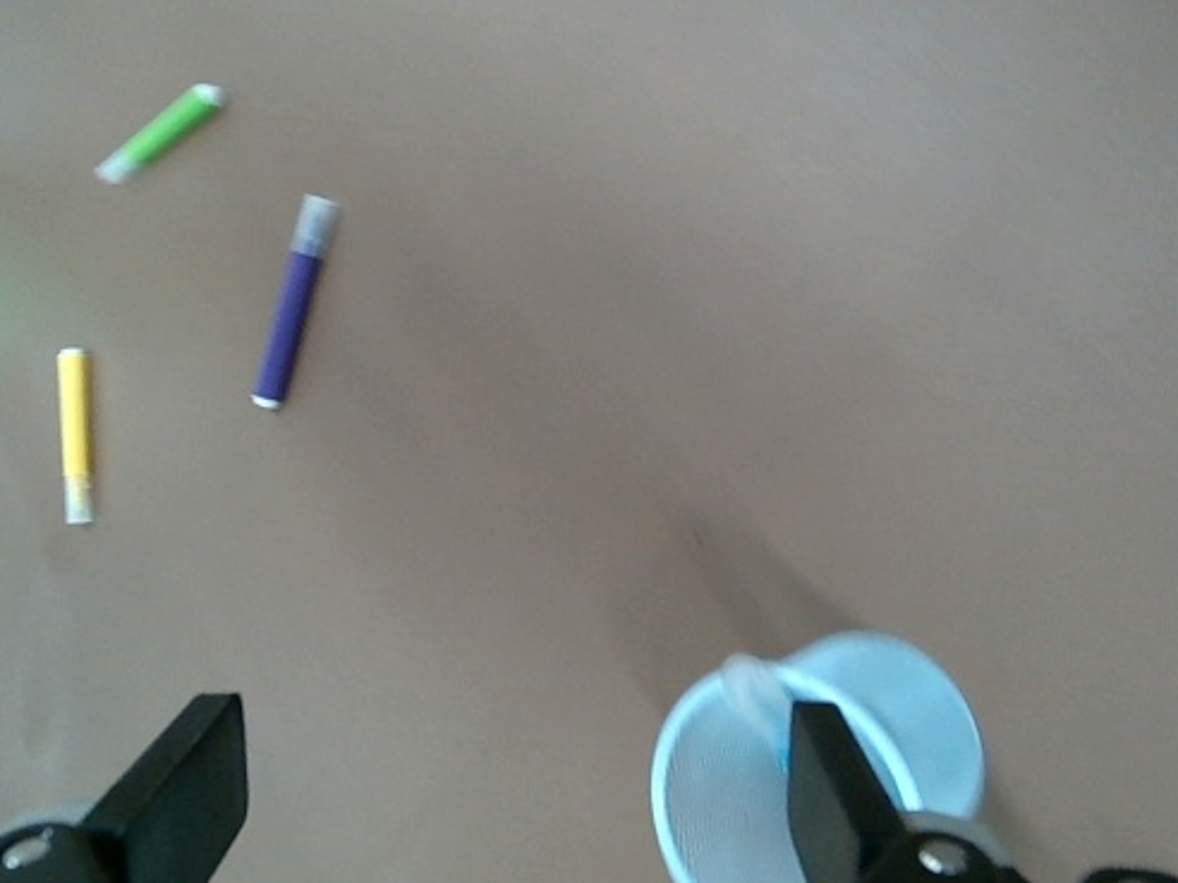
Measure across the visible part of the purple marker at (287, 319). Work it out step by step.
Physical span ≈ 12.8 cm
Endpoints: (262, 404), (323, 200)
Span in the image = sqrt((323 - 262)^2 + (404 - 200)^2) = 213 px
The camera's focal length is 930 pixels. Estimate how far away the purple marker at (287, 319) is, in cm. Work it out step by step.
Depth = focal length * physical span / span in the image = 930 * 12.8 / 213 = 55.9 cm
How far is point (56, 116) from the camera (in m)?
0.753
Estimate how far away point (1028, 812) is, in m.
0.325
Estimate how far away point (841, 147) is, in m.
0.383
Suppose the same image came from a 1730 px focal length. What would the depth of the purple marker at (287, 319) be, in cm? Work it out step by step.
Depth = focal length * physical span / span in the image = 1730 * 12.8 / 213 = 104.0 cm
